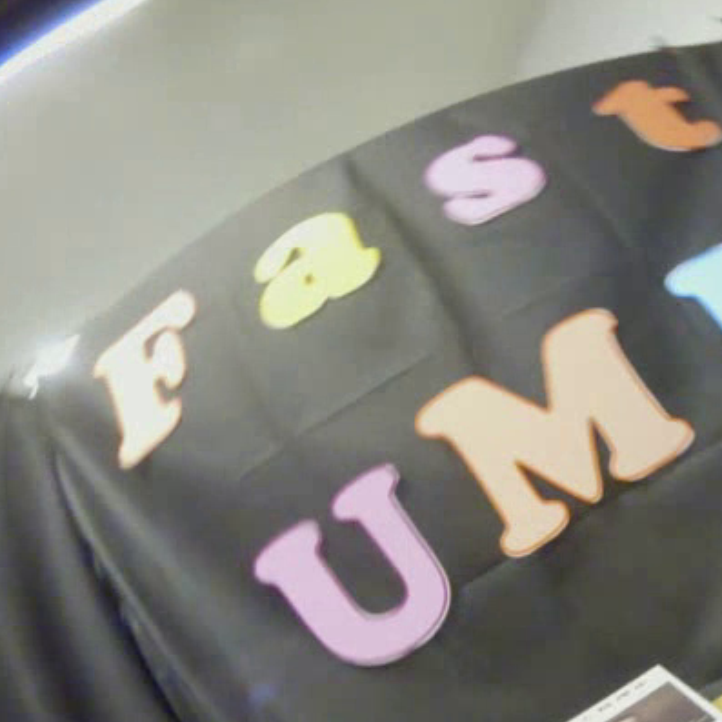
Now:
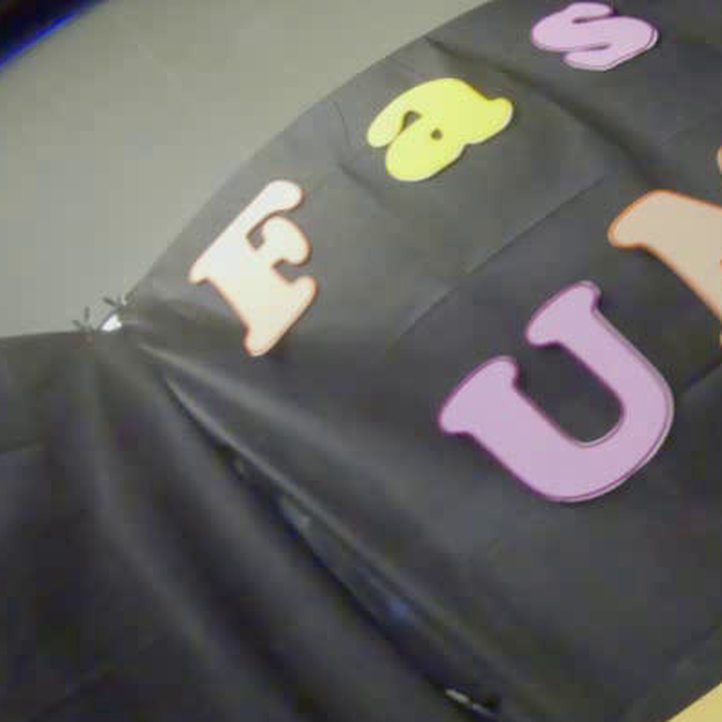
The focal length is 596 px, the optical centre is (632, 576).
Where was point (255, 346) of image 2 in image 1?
[125, 458]
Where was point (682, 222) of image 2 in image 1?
[487, 416]
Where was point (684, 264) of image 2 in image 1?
[479, 461]
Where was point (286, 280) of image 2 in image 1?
[161, 400]
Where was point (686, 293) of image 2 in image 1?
[476, 491]
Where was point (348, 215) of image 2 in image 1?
[222, 347]
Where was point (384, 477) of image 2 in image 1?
[203, 605]
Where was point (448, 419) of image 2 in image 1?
[261, 569]
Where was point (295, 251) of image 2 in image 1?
[174, 372]
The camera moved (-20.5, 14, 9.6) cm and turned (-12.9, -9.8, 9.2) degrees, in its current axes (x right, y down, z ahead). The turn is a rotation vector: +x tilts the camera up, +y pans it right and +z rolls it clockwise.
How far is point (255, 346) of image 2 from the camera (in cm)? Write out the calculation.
Same point in image 1: (125, 458)
Lens distortion: too large to triangulate
Depth ≈ 78.6 cm
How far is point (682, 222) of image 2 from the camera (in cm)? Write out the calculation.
Same point in image 1: (487, 416)
Lens distortion: too large to triangulate
Depth ≈ 72.3 cm
